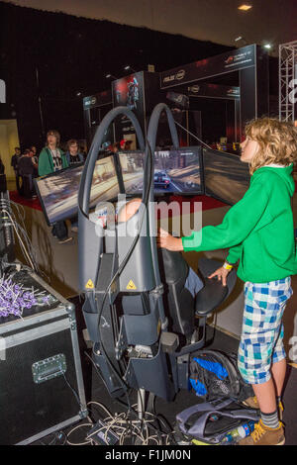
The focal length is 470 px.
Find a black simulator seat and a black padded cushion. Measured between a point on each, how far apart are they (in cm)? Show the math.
Black simulator seat: at (138, 285), depth ≈ 206.9 cm
Black padded cushion: at (176, 292), depth ≈ 230.0 cm
Offset in the image plane ≈ 19.3 cm
Depth offset = 230.0 - 206.9 = 23.1 cm
Straight-line distance = √(offset in the image plane² + depth offset²) = √(19.3² + 23.1²) = 30.1 cm
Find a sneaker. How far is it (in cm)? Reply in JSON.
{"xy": [264, 435], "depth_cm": 221.9}
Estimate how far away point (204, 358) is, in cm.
263.2
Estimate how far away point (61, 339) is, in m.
2.361
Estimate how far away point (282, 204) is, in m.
2.076
